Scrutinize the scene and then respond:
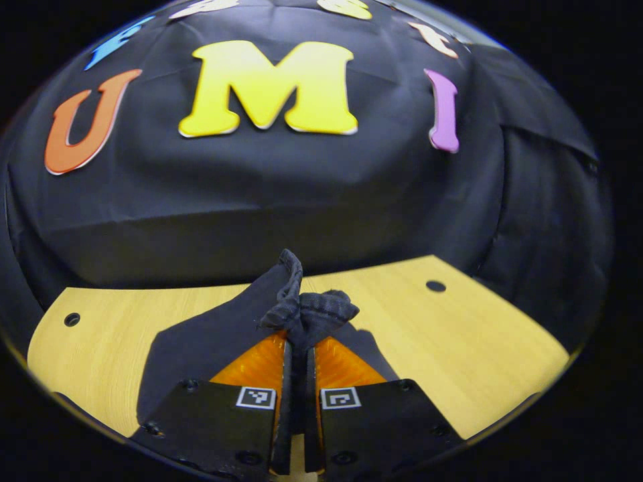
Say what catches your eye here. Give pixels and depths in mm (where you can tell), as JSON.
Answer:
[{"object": "jeans", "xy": [305, 308], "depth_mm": 140}, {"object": "light wooden table", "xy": [479, 348]}]

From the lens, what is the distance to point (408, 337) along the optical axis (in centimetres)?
29.1

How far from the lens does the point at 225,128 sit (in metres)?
0.30

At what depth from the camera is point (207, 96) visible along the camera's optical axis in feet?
0.86

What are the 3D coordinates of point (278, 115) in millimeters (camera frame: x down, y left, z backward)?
(-258, 72, -319)

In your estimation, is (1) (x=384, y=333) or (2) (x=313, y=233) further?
(2) (x=313, y=233)

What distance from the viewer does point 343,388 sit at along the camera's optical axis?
66 millimetres

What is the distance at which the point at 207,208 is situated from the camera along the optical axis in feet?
1.13

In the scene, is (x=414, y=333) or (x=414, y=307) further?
(x=414, y=307)

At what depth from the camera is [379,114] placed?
0.38 m

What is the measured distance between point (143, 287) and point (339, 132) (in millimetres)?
569

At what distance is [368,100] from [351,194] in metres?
0.25

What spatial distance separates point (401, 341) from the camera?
0.28 meters

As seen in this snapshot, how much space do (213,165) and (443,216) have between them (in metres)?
0.56

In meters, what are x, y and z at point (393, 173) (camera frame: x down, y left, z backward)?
(-0.168, -0.161, -0.434)

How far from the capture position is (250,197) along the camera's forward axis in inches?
14.35

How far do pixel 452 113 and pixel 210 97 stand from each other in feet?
1.91

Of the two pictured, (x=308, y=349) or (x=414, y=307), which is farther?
(x=414, y=307)
